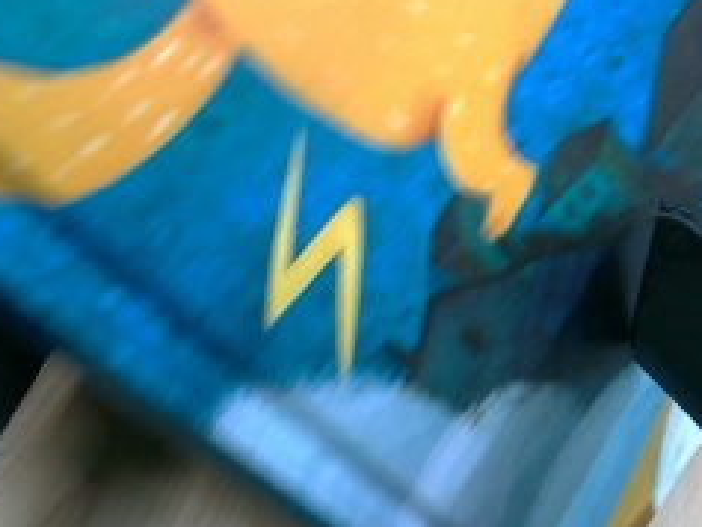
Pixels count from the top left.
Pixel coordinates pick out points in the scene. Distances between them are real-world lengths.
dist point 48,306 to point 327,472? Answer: 3.8 centimetres
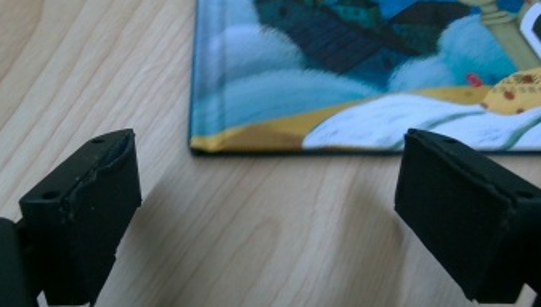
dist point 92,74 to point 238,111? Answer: 5.5 centimetres
